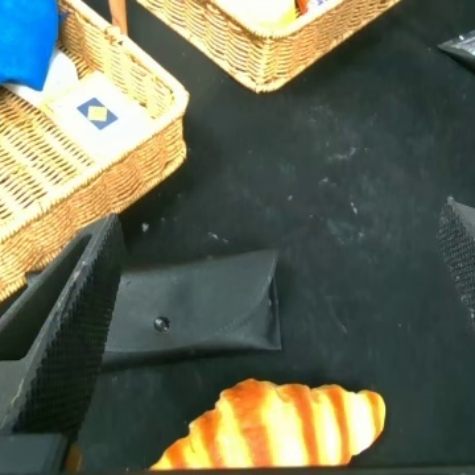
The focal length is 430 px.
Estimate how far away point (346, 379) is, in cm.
30.4
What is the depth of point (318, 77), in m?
0.44
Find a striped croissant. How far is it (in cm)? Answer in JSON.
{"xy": [273, 426], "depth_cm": 24.2}
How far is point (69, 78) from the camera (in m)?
0.36
